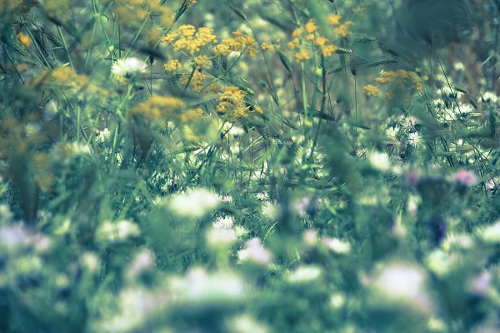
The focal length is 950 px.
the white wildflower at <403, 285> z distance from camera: 765 millimetres.
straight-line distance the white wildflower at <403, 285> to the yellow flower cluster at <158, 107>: 446 millimetres.
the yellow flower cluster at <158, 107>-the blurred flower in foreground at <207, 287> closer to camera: The blurred flower in foreground.
